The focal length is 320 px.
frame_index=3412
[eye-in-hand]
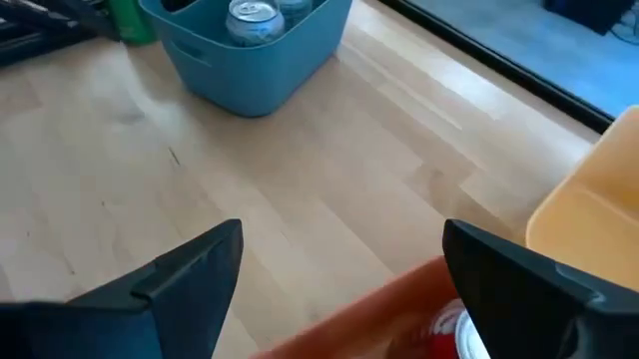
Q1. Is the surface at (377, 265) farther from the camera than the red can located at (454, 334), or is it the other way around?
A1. surface at (377, 265)

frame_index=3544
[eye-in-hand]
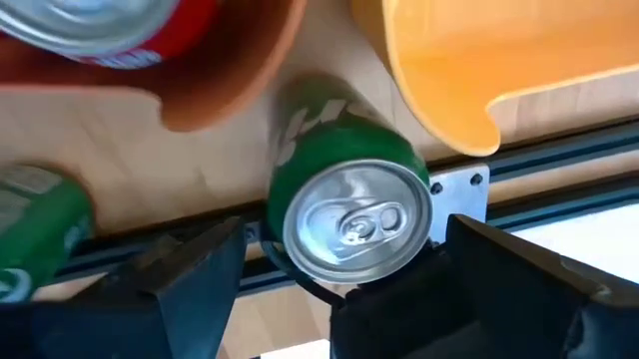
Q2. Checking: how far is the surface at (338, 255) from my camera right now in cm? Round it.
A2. 12

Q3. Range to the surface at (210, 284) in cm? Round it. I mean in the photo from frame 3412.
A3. 8

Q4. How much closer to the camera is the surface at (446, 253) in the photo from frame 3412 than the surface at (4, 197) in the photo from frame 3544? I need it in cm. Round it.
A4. 7

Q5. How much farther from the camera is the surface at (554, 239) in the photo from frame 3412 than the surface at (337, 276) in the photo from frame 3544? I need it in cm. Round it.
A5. 23

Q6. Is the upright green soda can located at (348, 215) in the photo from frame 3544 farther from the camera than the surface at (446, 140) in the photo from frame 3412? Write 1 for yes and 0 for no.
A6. 0

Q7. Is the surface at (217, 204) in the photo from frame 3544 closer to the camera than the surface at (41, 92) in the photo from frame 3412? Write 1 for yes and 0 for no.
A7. 1

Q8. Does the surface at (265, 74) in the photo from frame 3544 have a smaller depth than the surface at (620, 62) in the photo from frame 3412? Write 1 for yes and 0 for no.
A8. 1

